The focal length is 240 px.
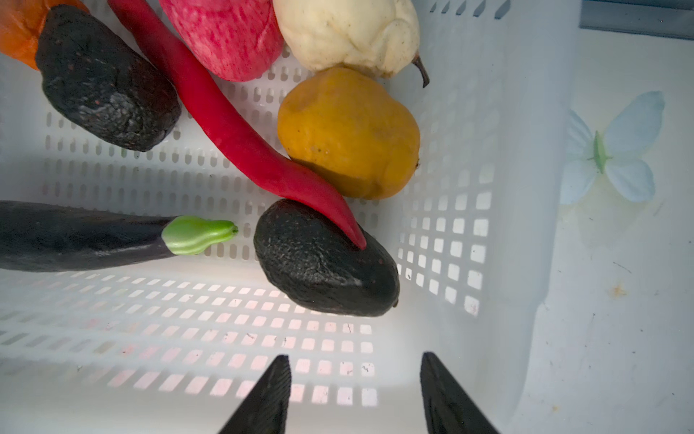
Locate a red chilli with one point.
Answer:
(232, 131)

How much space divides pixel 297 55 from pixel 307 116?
0.119 ft

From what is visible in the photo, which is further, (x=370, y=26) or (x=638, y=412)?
(x=638, y=412)

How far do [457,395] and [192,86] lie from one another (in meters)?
0.21

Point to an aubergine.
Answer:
(75, 237)

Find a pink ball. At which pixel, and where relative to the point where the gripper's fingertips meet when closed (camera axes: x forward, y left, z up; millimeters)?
(225, 33), offset (43, 71, 152)

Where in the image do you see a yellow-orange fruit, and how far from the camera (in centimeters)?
[349,131], 13.1 centimeters

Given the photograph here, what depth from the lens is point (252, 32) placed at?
0.14m

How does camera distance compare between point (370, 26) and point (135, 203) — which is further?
point (135, 203)

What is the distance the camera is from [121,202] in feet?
0.62

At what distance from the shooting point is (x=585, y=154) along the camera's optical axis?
7.67 inches

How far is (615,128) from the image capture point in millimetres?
195

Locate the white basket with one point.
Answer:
(488, 112)

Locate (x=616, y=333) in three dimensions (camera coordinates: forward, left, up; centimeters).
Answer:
(20.0, -21.6, -8.1)

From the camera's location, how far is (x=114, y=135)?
0.15m

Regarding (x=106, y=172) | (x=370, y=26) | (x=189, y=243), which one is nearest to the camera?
(x=370, y=26)

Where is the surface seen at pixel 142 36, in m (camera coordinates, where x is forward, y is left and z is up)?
(0.162, 0.139, 0.118)

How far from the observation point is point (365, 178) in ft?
0.47

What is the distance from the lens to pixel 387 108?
13.6 centimetres

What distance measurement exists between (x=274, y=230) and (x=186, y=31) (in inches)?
4.64

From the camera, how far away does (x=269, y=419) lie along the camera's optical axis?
0.07 m

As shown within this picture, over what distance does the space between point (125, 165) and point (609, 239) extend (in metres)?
0.39
